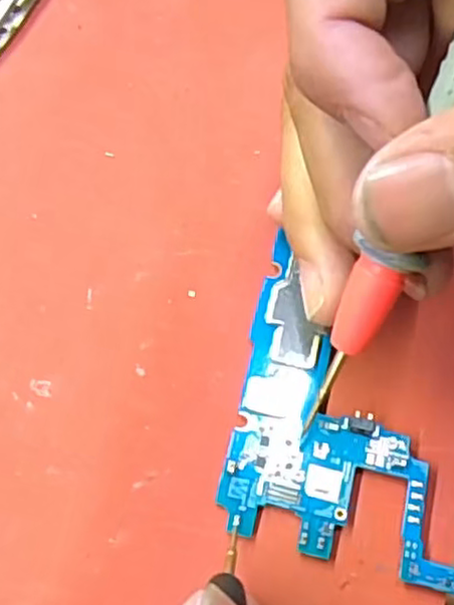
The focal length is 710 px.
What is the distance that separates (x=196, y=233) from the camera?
0.181 meters

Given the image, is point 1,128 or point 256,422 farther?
point 1,128

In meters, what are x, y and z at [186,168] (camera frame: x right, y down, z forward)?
(-0.011, -0.036, 0.191)

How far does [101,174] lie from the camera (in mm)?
191

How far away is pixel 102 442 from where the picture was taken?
0.155 m

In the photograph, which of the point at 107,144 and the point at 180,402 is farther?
the point at 107,144

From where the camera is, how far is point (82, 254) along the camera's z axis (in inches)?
6.99

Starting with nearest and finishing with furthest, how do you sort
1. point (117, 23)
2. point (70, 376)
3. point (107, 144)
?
point (70, 376), point (107, 144), point (117, 23)

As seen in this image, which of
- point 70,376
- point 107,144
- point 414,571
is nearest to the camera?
point 414,571

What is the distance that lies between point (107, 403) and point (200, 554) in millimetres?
39

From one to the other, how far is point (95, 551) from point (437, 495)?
0.073m

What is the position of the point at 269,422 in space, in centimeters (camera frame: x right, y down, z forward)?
(0.9, 2.7, 15.6)

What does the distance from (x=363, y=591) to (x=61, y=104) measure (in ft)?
0.494

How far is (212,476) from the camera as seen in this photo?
0.496ft

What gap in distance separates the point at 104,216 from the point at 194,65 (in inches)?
2.32

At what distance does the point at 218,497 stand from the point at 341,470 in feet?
0.088

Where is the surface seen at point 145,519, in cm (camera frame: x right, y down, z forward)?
(-1.7, 4.6, 14.7)

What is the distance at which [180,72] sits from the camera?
0.209 metres

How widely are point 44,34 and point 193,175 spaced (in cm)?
7.2

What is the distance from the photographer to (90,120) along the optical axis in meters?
0.201

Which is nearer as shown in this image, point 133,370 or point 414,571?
point 414,571

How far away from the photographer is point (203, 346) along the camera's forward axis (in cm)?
16.6

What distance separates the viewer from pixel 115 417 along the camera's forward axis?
0.158m
